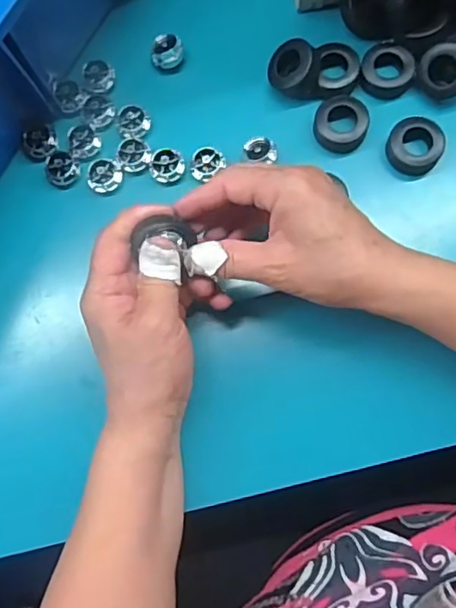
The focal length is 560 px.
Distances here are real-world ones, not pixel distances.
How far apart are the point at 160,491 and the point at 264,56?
0.324 metres

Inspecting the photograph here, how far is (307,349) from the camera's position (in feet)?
1.331

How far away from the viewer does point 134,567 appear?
0.318 m

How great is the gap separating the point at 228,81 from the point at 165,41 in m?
0.056

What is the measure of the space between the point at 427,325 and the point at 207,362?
0.513 feet

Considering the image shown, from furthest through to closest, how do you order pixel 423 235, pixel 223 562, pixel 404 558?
pixel 223 562 → pixel 423 235 → pixel 404 558

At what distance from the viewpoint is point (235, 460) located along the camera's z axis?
0.398m

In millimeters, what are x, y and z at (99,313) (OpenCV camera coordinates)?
(-75, 5, 326)

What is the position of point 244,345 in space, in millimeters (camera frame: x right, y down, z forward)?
(12, 30, 407)

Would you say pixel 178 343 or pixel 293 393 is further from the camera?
pixel 293 393

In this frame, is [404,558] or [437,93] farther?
[437,93]

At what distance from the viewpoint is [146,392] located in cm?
32.0

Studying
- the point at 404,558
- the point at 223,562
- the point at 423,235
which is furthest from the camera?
the point at 223,562

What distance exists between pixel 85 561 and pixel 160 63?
342 millimetres

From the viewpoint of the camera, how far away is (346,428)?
1.305ft

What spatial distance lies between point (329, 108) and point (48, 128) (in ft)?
0.685

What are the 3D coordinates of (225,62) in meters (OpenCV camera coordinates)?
(-0.002, -0.189, 0.434)

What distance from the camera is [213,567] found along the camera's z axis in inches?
21.91

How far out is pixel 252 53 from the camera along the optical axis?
433mm

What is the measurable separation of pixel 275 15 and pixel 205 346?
0.876 ft

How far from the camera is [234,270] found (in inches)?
12.88

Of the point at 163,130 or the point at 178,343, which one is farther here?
the point at 163,130

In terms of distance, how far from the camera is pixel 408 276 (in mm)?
308
